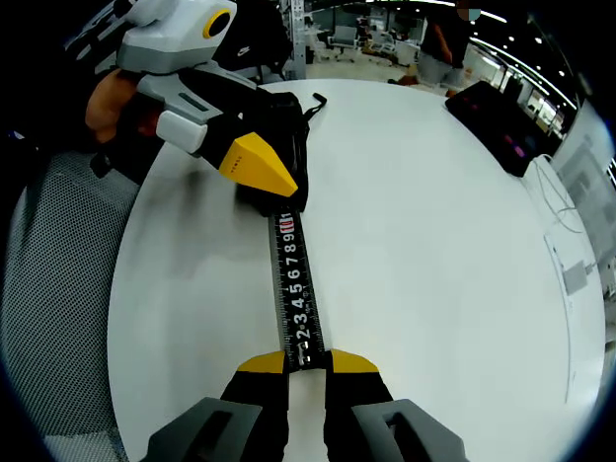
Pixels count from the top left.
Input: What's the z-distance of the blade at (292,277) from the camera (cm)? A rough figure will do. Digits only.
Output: 12
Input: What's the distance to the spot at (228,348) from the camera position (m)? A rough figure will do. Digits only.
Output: 0.12
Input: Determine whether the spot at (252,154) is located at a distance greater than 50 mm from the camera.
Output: yes
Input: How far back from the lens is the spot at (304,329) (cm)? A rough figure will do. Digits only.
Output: 11
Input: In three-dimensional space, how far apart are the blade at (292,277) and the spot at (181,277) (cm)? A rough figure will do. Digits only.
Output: 10
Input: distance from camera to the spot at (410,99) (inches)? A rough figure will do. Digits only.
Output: 13
